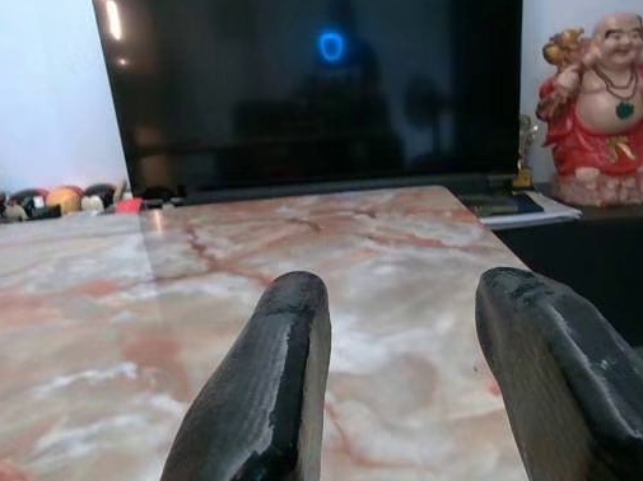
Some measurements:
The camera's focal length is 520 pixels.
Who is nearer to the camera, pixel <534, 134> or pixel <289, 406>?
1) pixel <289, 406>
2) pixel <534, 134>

1

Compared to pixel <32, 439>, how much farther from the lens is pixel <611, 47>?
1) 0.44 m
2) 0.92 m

2

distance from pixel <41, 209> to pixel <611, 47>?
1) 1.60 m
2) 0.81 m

1

